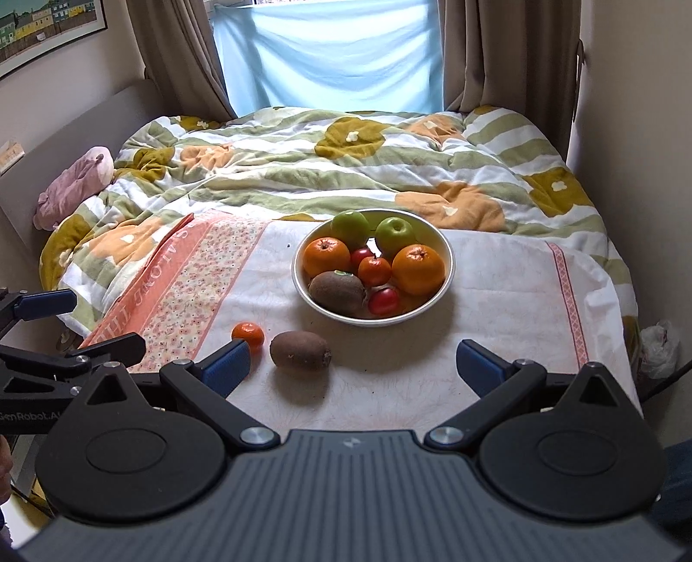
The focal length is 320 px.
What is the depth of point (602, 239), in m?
0.588
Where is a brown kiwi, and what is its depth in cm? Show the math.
Position in the image: (340, 291)
Edge pixels: (310, 284), (364, 299)
Size in pixels = sqrt((364 - 310)**2 + (299 - 284)**2) = 56 px
Physical size ~ 6.3 cm
Depth = focal length * physical size / size in pixels = 320 * 6.3 / 56 = 36.0 cm
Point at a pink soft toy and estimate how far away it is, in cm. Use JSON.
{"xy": [90, 174], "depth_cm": 87.8}
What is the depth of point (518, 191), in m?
0.779
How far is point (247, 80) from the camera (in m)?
1.504
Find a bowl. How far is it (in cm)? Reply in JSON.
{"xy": [428, 234], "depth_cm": 42.9}
